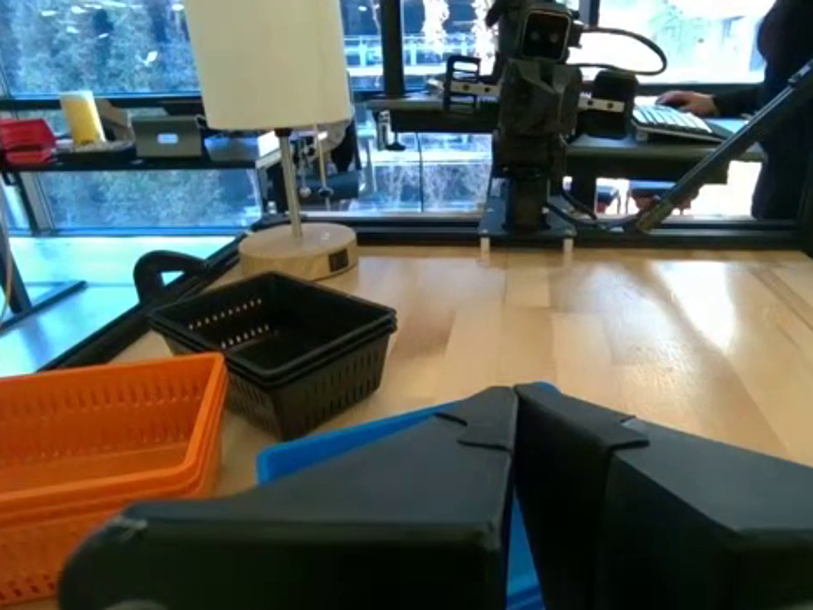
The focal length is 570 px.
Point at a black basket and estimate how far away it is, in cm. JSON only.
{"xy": [329, 355], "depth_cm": 39.8}
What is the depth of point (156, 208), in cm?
305.9
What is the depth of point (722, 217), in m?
0.839
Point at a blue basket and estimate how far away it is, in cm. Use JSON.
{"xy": [291, 457], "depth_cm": 28.3}
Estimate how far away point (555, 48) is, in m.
0.547
